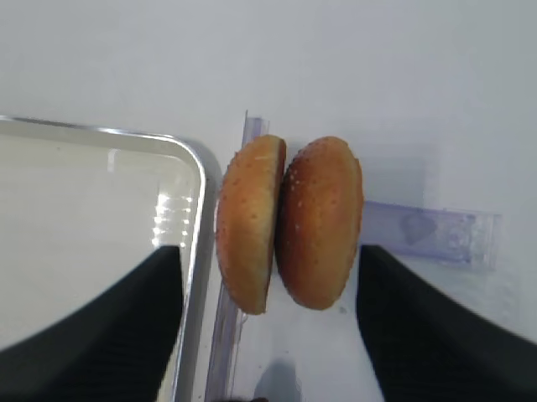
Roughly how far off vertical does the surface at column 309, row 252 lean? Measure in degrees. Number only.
53

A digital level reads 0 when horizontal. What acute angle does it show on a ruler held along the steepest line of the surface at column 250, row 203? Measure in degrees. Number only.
24

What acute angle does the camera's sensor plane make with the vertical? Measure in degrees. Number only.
89

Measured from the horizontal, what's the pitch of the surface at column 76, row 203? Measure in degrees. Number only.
1

